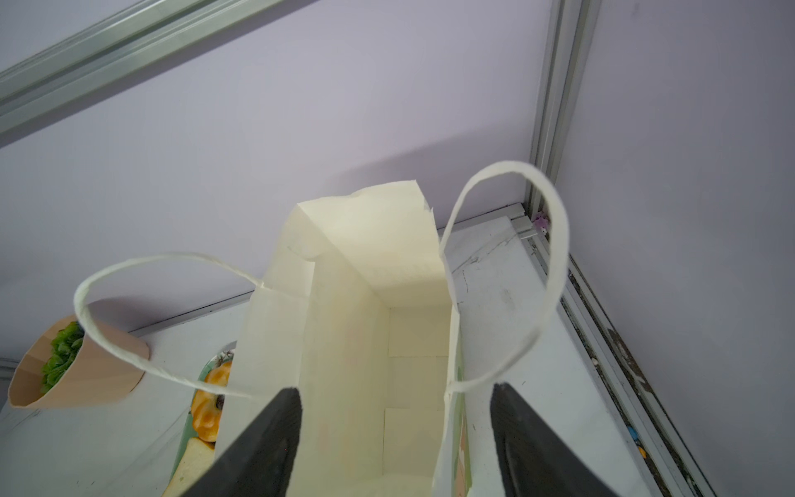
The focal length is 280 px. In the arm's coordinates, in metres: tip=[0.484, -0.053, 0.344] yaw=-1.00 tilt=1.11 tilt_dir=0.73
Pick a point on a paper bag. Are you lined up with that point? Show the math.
Paper bag: pixel (349, 334)
Spot straight below the gripper: (468, 437)
Offset right in the picture ≈ -0.108 m
Offset up in the picture ≈ 0.091 m
Picture right, in the arm's axes = (cos(yaw), sin(yaw)) = (cos(-1.00), sin(-1.00)) = (0.540, -0.841)
Picture up, in the arm's axes = (-sin(yaw), cos(yaw)) = (0.841, 0.540)
Move = offset right · picture right + offset up · picture up = -0.108 · (0.540, -0.841) + 0.091 · (0.841, 0.540) = (0.018, 0.140) m
New position = tip + move = (0.484, -0.053) + (0.018, 0.140) = (0.502, 0.087) m
Distance to move = √(0.018² + 0.140²) = 0.141 m
Lined up (within 0.02 m)? 0.141 ≥ 0.02, so no
